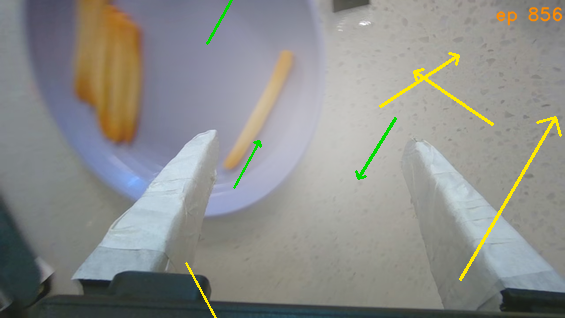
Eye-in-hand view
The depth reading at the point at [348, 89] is 183mm.
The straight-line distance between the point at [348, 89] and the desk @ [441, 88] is 56mm.
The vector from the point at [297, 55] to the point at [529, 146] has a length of 156mm.
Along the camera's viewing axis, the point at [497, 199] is 193mm out.
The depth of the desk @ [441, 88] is 175mm.
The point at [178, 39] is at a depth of 190mm.
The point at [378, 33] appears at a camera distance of 170mm.
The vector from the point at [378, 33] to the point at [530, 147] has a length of 120mm.
